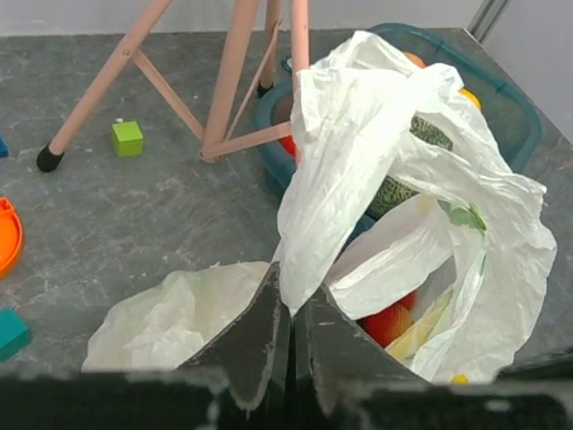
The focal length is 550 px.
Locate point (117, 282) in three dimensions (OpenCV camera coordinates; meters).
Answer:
(-0.145, 0.058, 0.474)

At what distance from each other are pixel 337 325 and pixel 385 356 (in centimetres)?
1.5

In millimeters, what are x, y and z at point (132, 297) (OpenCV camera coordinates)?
(-119, 64, 429)

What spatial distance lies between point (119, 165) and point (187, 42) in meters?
0.235

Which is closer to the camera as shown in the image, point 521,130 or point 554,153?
point 521,130

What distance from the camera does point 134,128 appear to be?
1.825 ft

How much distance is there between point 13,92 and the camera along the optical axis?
574 millimetres

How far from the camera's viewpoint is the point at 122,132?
549 millimetres

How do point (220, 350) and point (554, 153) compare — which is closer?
point (220, 350)

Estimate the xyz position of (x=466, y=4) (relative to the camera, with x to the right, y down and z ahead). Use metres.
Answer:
(0.305, -0.357, 0.911)

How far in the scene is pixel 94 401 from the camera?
0.034m

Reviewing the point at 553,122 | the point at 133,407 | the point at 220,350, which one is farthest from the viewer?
the point at 553,122

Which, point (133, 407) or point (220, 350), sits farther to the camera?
point (220, 350)

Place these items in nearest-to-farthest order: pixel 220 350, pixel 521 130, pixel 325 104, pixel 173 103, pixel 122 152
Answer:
1. pixel 220 350
2. pixel 325 104
3. pixel 173 103
4. pixel 122 152
5. pixel 521 130

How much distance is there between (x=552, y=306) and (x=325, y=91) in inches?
22.68

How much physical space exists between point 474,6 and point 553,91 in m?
0.201

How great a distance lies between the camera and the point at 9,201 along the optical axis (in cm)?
47.2

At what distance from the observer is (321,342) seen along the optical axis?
0.302 feet

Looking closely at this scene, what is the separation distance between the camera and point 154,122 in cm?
60.3

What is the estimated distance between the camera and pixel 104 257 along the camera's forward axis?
0.486 meters

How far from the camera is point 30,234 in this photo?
48.0 cm

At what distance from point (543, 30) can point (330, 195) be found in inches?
35.46

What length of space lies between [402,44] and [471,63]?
94 millimetres
